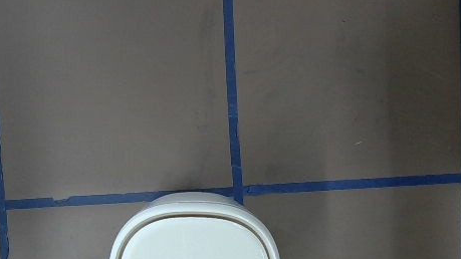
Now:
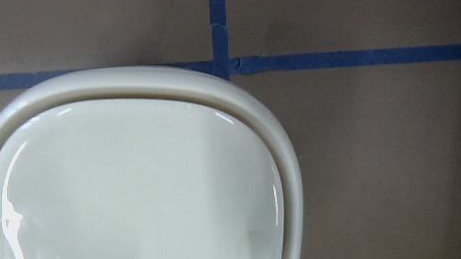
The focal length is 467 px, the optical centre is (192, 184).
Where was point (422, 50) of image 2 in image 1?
[364, 181]
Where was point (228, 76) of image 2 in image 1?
[242, 198]
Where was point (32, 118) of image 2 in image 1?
[146, 228]
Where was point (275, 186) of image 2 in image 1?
out of view
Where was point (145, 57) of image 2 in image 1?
[191, 185]
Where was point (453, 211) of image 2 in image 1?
out of view
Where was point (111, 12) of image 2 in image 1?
[172, 159]
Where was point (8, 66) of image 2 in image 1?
[107, 190]
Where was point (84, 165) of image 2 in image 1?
[170, 251]
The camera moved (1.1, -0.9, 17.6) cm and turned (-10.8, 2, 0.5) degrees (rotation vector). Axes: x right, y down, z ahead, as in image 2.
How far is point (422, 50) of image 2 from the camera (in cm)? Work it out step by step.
In image 1: (364, 181)
Lens distortion: small
Corrected for the turn = (364, 181) rotated by (10.8, -2, -0.5) degrees = (348, 91)
Parallax in x = 348 - 422 = -74 px
Pixels from centre = 348 - 192 = 156 px
Depth = (focal length * move right - pixels from centre * move ahead) / parallax = (467 * 1.1 - 156 * 17.6) / (-74) = (513.7 - 2745.6) / (-74) = -2231.9 / (-74) = 30.2 cm
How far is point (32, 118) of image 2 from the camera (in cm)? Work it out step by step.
In image 1: (146, 228)
Lens distortion: small
Corrected for the turn = (146, 228) rotated by (10.8, -2, -0.5) degrees = (129, 140)
Parallax in x = 129 - 32 = 97 px
Pixels from centre = 129 - 192 = -63 px
Depth = (focal length * move right - pixels from centre * move ahead) / parallax = (467 * 1.1 - (-63) * 17.6) / 97 = (513.7 - (-1108.8)) / 97 = 1622.5 / 97 = 16.7 cm
